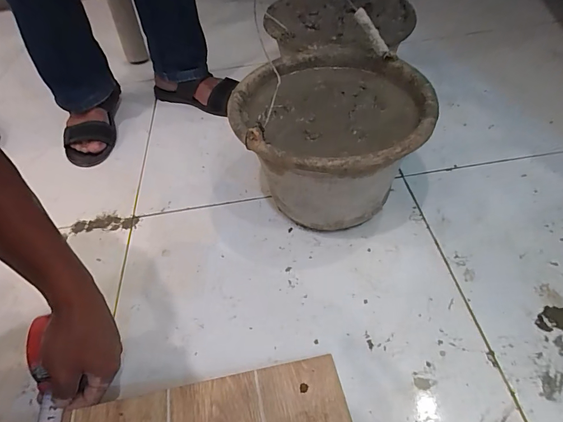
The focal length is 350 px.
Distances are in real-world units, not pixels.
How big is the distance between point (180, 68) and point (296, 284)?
0.567 metres

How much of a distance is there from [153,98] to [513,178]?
808 millimetres

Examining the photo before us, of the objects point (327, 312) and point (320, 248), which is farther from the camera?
point (320, 248)

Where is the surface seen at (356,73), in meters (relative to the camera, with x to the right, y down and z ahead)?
(0.121, -0.223, 0.568)

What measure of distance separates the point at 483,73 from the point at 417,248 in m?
0.578

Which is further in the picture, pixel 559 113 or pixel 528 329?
pixel 559 113

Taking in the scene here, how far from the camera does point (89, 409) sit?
392 mm

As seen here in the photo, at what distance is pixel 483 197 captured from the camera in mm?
597

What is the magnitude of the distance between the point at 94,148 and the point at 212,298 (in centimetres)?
45.2

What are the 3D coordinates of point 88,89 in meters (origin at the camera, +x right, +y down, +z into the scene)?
(-0.386, -0.242, 0.701)

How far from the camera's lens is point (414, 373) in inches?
16.91

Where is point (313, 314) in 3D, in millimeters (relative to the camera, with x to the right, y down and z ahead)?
(44, 144, 488)

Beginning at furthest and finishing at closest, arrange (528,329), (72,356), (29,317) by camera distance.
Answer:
(29,317) → (528,329) → (72,356)

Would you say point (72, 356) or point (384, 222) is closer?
point (72, 356)

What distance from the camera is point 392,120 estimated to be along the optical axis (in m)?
0.478

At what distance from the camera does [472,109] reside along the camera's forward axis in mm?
759

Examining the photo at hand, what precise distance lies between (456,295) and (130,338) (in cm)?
45.6

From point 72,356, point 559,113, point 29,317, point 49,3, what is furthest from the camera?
point 559,113

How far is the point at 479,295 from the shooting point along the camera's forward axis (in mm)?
486

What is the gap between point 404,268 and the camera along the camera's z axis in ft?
1.709

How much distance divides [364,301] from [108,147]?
0.618 m

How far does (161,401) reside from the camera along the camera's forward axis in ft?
1.318

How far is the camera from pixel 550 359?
0.427m
